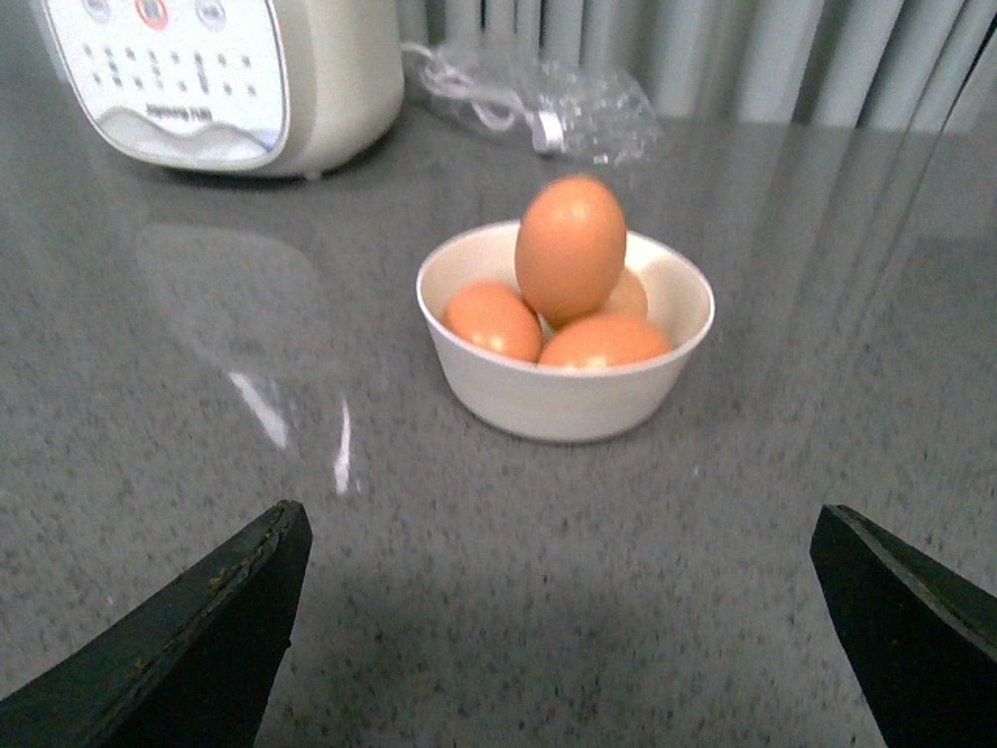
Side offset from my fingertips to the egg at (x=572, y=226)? right by 0.018m
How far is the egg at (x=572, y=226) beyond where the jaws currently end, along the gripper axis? approx. 0.148m
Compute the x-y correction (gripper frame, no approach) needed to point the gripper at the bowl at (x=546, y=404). right by 0.008m; down by 0.049m
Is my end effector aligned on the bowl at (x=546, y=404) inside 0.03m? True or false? false
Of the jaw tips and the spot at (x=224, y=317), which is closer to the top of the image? the spot at (x=224, y=317)
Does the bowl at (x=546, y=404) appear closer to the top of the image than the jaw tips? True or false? true
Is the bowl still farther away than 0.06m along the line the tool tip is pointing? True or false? true
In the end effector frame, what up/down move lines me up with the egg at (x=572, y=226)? up by 0.006m
